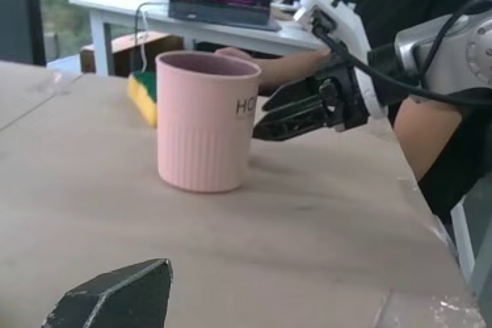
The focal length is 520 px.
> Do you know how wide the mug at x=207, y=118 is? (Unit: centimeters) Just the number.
7.1
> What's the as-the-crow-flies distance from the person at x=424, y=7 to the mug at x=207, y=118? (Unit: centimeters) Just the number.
65.1
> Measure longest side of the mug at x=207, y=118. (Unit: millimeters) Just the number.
109
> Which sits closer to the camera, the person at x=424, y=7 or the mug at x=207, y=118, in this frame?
mug
